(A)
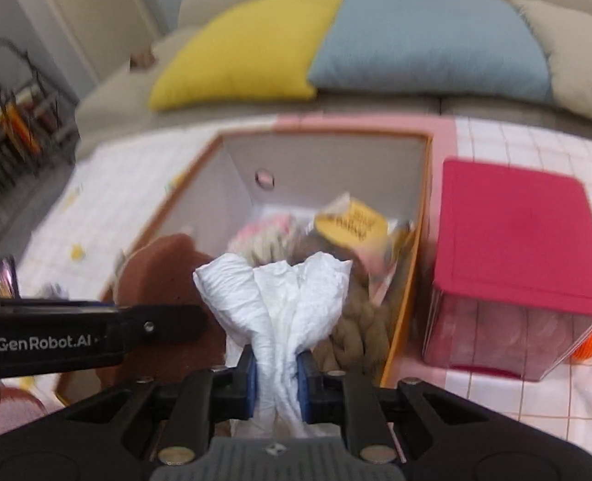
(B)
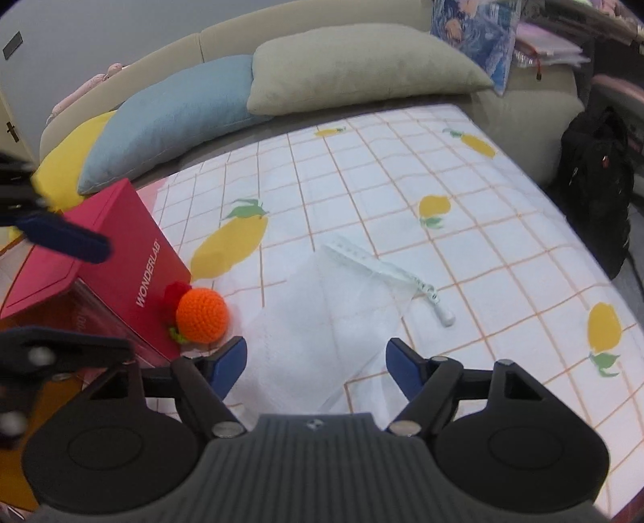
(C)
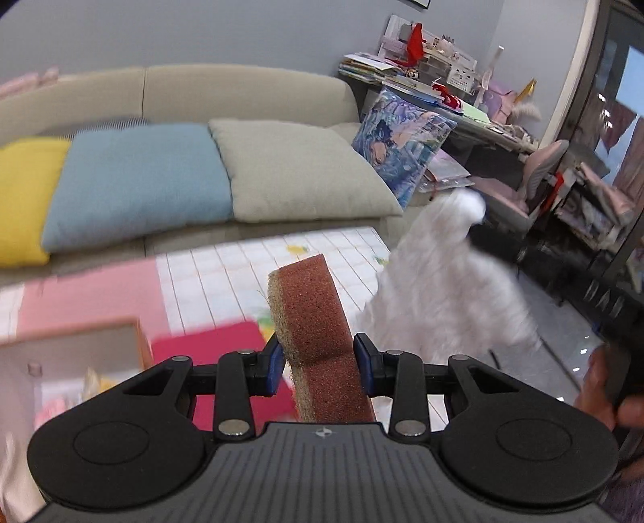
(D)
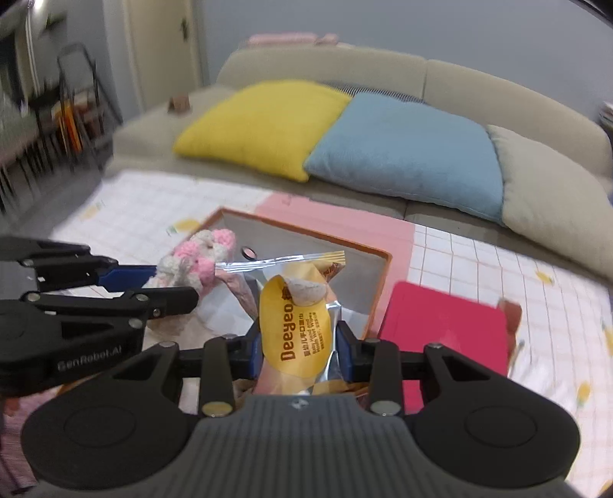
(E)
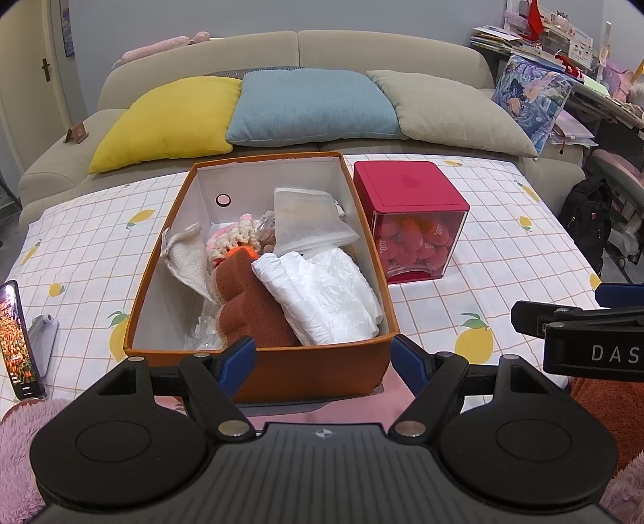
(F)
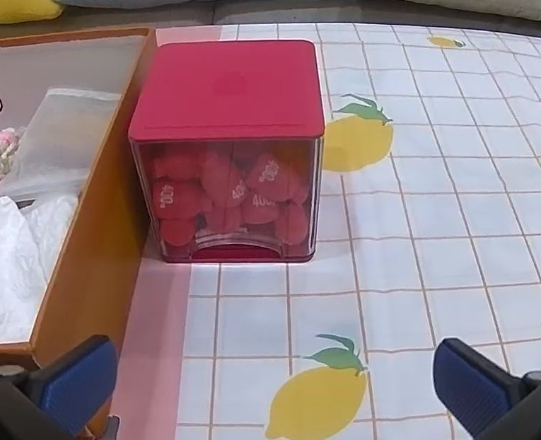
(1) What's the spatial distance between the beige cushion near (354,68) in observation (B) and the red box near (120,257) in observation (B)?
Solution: 44.4 cm
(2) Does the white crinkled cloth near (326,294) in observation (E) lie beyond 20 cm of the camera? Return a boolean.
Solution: true
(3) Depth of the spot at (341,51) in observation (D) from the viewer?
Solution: 99.1 cm
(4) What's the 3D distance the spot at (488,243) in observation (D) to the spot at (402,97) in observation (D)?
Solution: 75.6 cm
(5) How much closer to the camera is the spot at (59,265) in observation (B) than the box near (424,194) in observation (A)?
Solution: 7.8 cm
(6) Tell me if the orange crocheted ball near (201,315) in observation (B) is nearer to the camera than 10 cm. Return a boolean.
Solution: false
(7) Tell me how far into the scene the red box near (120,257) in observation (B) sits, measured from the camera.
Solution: 17.4 cm
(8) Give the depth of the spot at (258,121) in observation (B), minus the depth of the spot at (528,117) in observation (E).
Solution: -23.8 cm
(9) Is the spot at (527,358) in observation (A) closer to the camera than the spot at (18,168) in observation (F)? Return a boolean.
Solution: true
